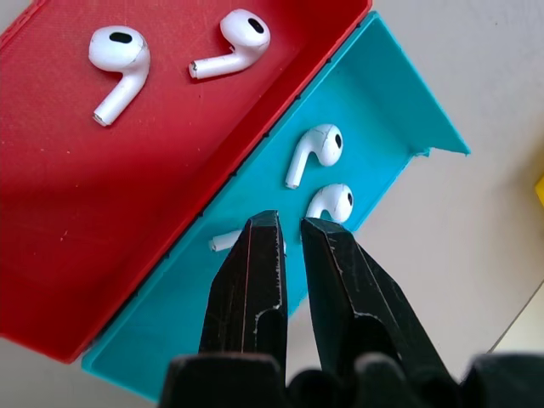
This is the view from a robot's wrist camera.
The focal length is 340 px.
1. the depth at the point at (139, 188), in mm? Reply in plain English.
The range from the camera to the point at (139, 188) is 123mm.
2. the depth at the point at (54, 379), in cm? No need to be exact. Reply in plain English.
The point at (54, 379) lies at roughly 12cm from the camera.
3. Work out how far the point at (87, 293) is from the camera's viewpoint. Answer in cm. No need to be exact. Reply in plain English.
The point at (87, 293) has a depth from the camera of 12cm.
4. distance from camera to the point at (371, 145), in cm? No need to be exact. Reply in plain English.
The depth of the point at (371, 145) is 16cm.
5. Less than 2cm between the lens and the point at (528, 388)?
no
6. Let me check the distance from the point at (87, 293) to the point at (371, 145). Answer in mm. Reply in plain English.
The real-world distance between the point at (87, 293) and the point at (371, 145) is approximately 136mm.
